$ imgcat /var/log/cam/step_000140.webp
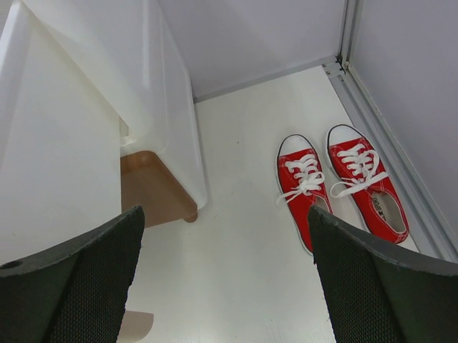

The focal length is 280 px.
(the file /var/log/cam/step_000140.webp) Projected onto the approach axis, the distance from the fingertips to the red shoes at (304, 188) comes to 212 mm.
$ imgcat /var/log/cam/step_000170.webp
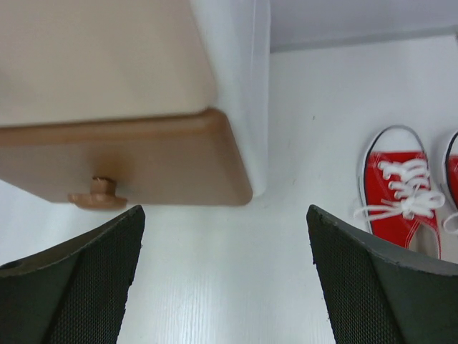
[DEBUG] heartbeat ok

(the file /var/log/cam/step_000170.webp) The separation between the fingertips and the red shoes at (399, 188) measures 317 mm.
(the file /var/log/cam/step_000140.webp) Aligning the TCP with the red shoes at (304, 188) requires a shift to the right.
